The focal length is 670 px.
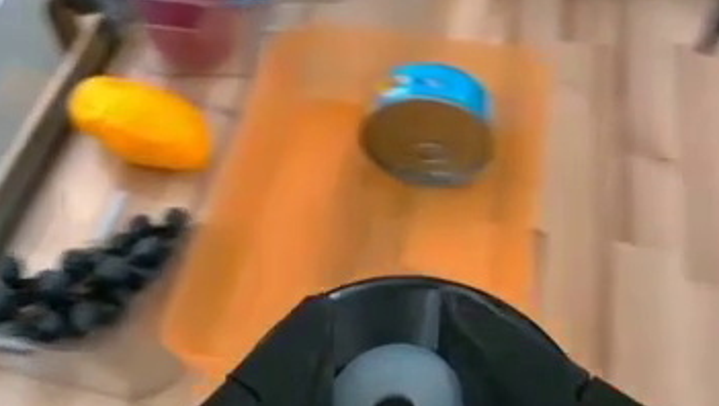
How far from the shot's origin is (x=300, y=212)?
45.9cm

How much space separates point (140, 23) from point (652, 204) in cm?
38.6

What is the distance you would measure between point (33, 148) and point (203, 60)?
141 millimetres

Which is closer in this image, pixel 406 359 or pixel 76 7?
pixel 406 359

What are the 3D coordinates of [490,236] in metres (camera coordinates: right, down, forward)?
(0.086, 0.022, 0.442)

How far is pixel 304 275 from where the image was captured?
43.1 cm

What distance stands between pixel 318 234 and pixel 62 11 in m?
0.301

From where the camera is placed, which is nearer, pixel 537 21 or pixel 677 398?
pixel 677 398

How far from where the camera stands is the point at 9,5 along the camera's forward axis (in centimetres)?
193.7

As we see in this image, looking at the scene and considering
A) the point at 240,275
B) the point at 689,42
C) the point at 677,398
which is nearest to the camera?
the point at 677,398

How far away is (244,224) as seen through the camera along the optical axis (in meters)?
0.443

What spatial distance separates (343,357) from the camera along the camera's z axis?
0.306 ft

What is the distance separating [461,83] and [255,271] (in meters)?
0.178

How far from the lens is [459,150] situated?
1.434 feet

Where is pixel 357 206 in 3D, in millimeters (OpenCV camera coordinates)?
(-2, 2, 460)

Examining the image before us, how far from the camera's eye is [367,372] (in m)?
0.091

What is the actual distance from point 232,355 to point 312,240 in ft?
0.305

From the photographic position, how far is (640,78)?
0.520 m

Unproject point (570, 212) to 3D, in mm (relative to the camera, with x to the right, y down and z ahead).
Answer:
(142, 6, 455)

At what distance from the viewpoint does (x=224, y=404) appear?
6.8 cm

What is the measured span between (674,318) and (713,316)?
23 millimetres

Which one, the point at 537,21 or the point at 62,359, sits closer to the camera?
the point at 62,359

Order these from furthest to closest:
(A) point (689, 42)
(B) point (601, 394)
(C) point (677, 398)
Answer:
(A) point (689, 42) → (C) point (677, 398) → (B) point (601, 394)
